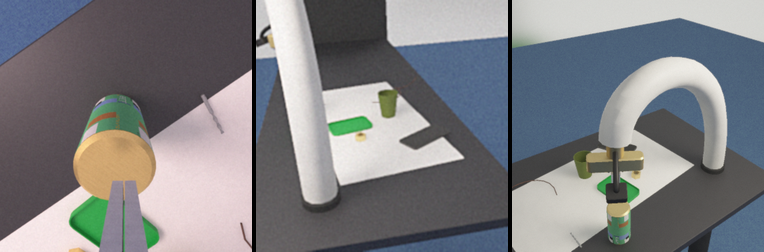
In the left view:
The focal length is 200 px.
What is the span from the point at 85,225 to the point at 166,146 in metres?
0.190

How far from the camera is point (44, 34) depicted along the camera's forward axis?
0.232 m

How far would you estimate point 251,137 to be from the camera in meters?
0.288

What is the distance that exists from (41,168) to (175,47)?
0.246 meters

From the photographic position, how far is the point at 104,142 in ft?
0.490

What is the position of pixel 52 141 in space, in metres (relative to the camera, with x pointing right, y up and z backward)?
(-0.103, -0.022, -0.282)

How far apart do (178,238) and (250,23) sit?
0.338m

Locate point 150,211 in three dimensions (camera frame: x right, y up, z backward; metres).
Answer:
(0.039, -0.139, -0.334)

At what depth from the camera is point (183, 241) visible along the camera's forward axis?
361 millimetres

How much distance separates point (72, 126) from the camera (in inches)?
10.81

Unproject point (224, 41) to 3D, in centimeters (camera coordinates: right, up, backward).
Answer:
(11.5, 10.0, -24.0)

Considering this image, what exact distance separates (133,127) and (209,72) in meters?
0.147

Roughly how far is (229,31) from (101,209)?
0.303 meters

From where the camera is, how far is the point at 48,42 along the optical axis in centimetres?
23.4

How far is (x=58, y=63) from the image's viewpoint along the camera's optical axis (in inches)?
9.58

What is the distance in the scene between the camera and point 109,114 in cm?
18.4

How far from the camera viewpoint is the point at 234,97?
26.6 centimetres

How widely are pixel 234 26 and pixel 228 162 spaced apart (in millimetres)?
183
